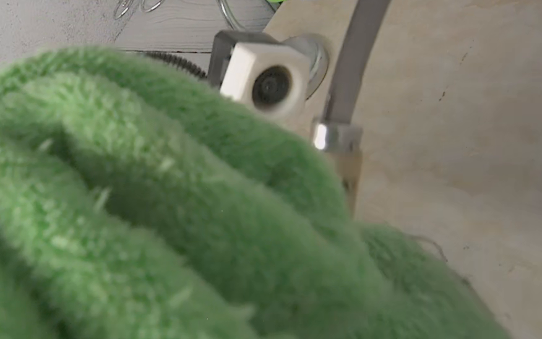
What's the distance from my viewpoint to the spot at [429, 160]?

20.7 inches, roughly.

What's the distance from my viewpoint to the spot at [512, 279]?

17.3 inches, roughly.

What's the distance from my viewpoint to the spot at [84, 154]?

2.2 inches, roughly.

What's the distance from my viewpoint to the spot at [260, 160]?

2.9 inches, roughly.

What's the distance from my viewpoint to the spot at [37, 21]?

23.6 inches, roughly.

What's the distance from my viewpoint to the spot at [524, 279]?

17.1 inches, roughly.

